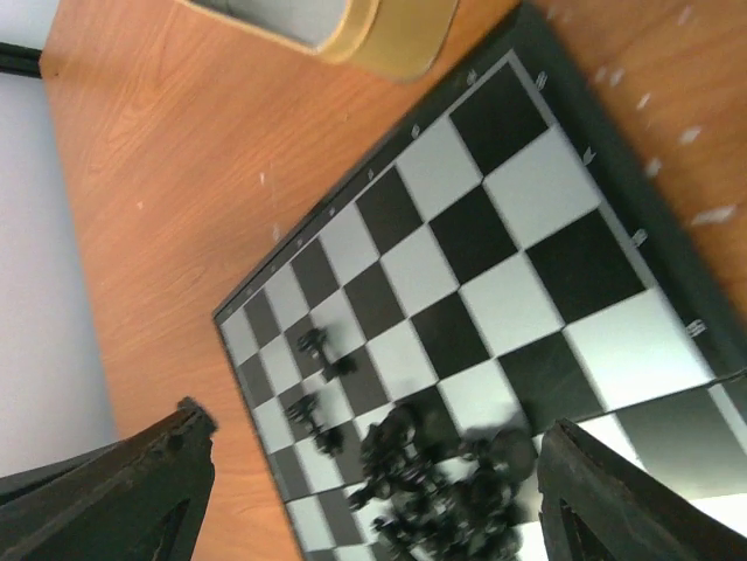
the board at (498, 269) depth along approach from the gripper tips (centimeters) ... 9
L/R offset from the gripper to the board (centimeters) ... 5 right
